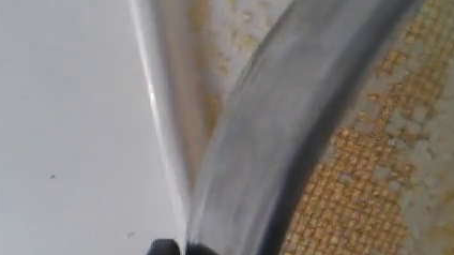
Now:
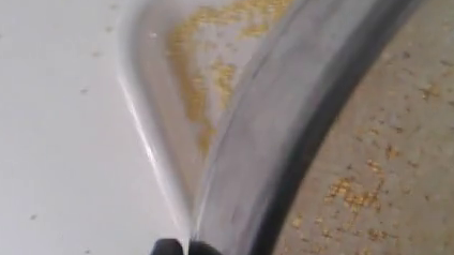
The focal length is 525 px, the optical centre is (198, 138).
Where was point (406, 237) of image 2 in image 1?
[436, 164]
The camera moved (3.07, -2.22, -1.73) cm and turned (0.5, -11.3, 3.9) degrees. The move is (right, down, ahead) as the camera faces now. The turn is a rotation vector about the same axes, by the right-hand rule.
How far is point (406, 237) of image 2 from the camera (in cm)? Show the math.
Match in image 1: (436, 164)
Lens distortion: small
With the camera's turn undone = (436, 164) rotated by (-0.5, 11.3, -3.9) degrees = (577, 150)
Shift in x = 577 - 406 = 171 px
Pixels from centre = 577 - 198 = 379 px
Depth = (focal length * move right - pixels from centre * move ahead) / shift = (525 * 3.07 - 379 * (-1.73)) / 171 = (1611.75 - (-655.67)) / 171 = 2267.42 / 171 = 13.3 cm
